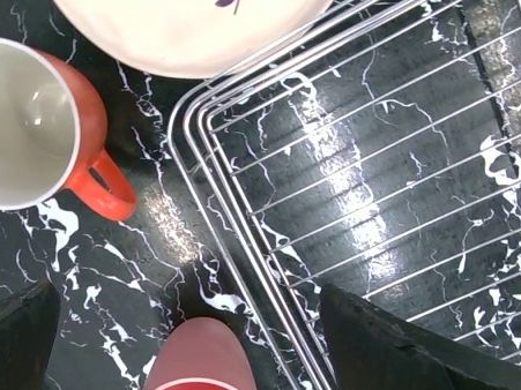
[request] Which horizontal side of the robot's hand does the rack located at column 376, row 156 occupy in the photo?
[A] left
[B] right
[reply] [B]
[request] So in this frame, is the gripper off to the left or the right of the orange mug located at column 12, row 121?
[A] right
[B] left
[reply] [A]
